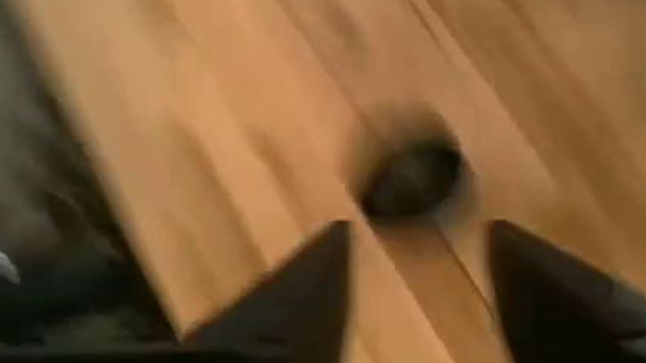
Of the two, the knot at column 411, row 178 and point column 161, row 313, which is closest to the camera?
The knot at column 411, row 178
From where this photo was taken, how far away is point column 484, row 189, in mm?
359 millimetres
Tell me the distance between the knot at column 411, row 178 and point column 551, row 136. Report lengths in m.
0.106 metres
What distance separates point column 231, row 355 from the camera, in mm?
44 millimetres
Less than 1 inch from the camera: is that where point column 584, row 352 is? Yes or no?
No
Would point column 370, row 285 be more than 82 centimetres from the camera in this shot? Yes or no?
No
